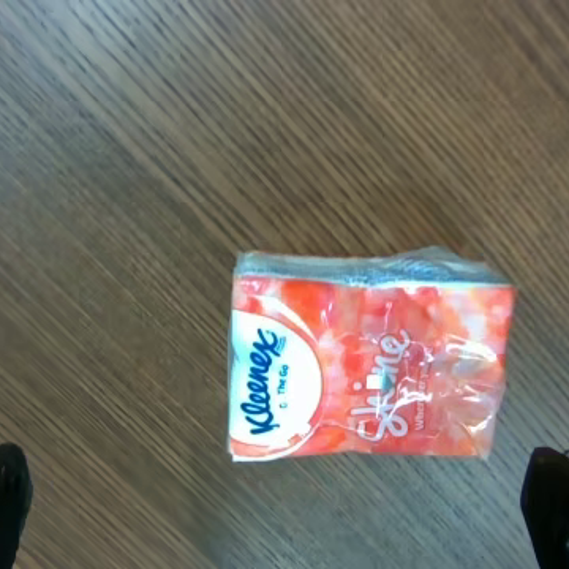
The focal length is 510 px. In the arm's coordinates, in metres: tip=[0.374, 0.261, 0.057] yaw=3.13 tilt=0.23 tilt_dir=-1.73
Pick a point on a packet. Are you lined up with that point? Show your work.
Packet: pixel (367, 337)
Where the gripper would land: (271, 396)
Offset right in the picture ≈ 0.024 m
Offset up in the picture ≈ 0.015 m
Picture right, in the arm's axes = (cos(yaw), sin(yaw)) = (cos(3.13), sin(3.13)) = (-1.000, 0.012)
Picture up, in the arm's axes = (-sin(yaw), cos(yaw)) = (-0.012, -1.000)
Move = offset right · picture right + offset up · picture up = 0.024 · (-1.000, 0.012) + 0.015 · (-0.012, -1.000) = (-0.024, -0.015) m
New position = tip + move = (0.374, 0.261) + (-0.024, -0.015) = (0.350, 0.246) m
Length of the move = √((-0.024)² + (-0.015)²) = 0.028 m
Lined up (within 0.02 m)? 0.028 ≥ 0.02, so no
